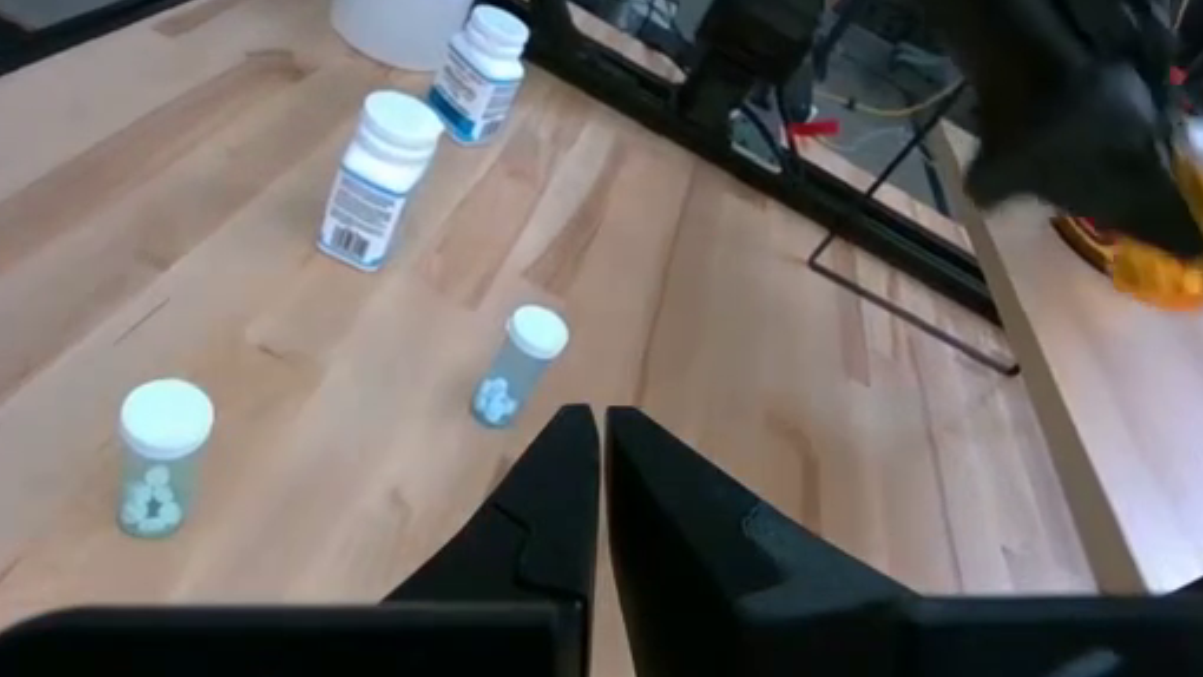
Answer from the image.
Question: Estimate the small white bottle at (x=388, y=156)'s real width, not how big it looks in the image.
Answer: About 1.4 in.

